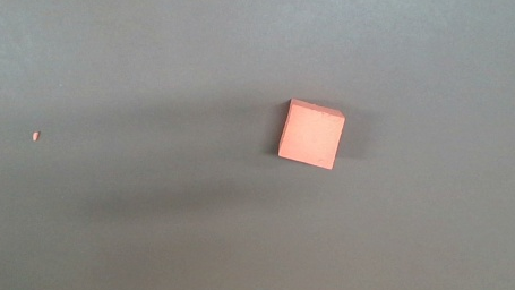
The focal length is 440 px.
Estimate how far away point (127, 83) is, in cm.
53.2
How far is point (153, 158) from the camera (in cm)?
56.0
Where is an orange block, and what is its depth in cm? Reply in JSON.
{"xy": [310, 134], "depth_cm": 47.8}
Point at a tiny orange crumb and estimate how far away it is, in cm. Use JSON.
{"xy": [34, 137], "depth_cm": 55.8}
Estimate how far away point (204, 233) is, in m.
0.589
